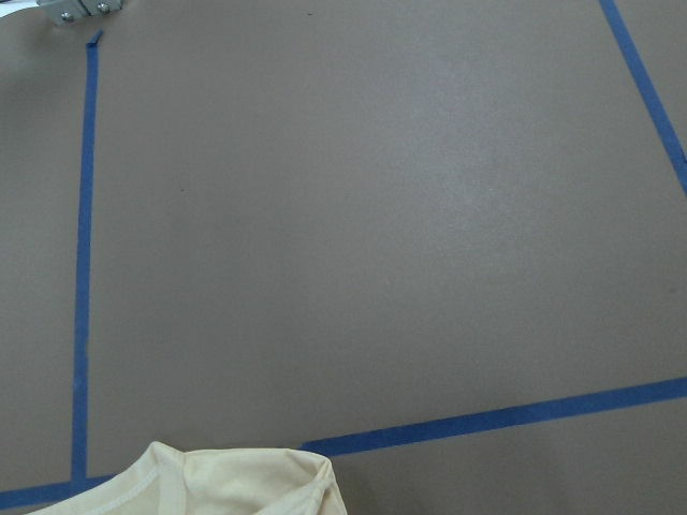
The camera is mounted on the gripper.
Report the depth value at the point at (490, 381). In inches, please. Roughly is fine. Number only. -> 11
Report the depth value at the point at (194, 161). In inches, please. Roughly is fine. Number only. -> 14
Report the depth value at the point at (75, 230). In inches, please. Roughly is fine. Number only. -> 14
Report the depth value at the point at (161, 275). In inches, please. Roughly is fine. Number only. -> 13
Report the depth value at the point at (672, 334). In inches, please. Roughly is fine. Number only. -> 11
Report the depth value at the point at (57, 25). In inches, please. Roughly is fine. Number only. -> 17
